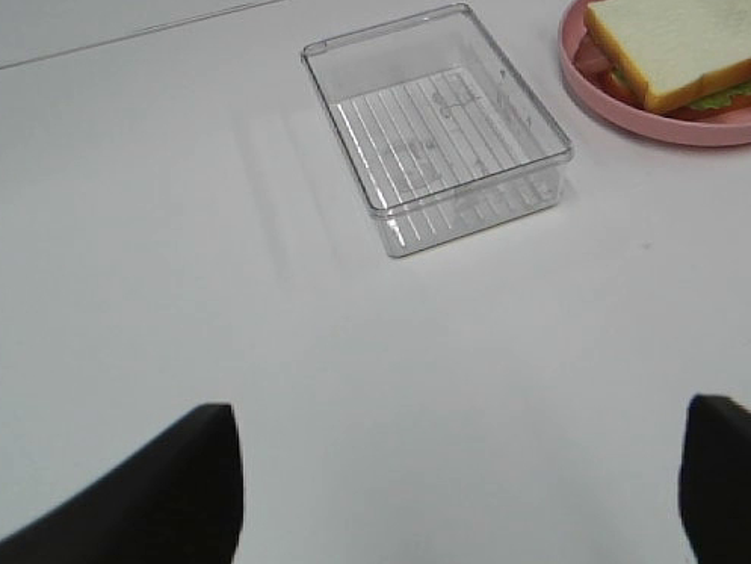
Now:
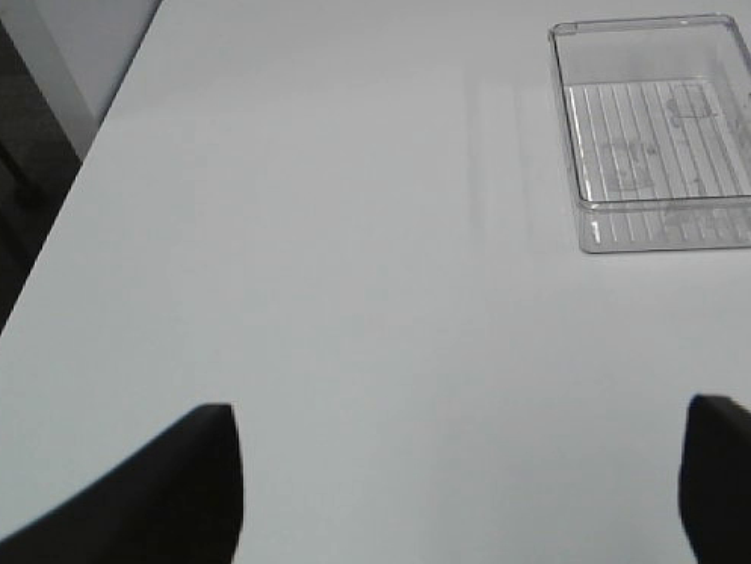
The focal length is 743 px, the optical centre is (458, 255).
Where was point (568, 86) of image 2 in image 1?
[336, 103]
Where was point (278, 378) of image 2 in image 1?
hidden
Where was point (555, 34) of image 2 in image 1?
[307, 56]
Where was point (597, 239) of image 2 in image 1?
[402, 242]
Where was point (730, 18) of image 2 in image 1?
[466, 6]
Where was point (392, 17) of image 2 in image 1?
[135, 75]
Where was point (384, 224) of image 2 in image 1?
[184, 289]
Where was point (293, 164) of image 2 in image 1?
[66, 254]
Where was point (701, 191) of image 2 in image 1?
[484, 170]
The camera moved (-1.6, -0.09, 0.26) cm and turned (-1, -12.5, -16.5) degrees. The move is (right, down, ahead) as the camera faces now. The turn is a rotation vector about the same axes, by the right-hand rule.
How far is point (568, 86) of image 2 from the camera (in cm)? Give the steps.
Same point in image 1: (336, 103)
Lens distortion: small
With the camera's turn undone = (336, 103) rotated by (1, 12.5, 16.5) degrees = (547, 85)
Disparity in x = 547 - 568 = -21 px
Pixels from centre = 547 - 458 = 89 px
Depth = (focal length · move right - pixels from centre · move ahead) / disparity = (743 · (-1.6) - 89 · 0.26) / (-21) = (-1188.8 - 23.14) / (-21) = -1211.94 / (-21) = 57.7 cm
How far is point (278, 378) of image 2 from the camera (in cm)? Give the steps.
Same point in image 1: hidden, so can't triangulate
Depth ≈ 41.7 cm
